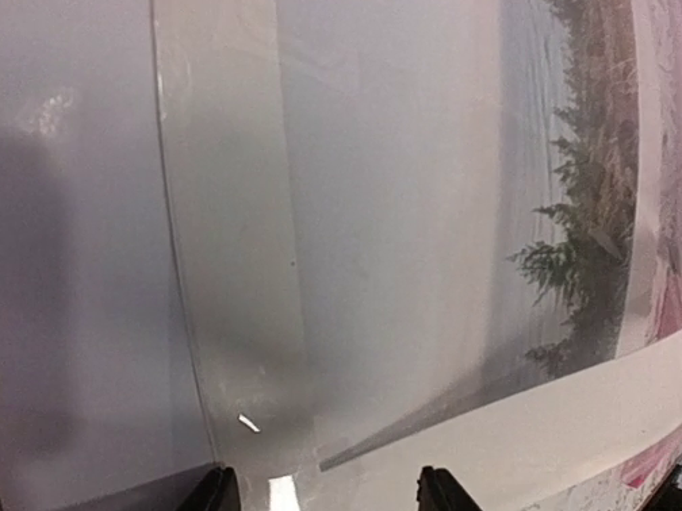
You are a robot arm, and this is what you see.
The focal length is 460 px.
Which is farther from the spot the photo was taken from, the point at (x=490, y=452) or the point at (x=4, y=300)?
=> That would be the point at (x=490, y=452).
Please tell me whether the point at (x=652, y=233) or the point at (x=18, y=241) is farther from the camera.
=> The point at (x=652, y=233).
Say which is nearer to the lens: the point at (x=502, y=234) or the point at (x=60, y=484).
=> The point at (x=60, y=484) sits closer.
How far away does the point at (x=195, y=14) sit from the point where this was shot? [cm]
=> Roughly 7.7 cm.
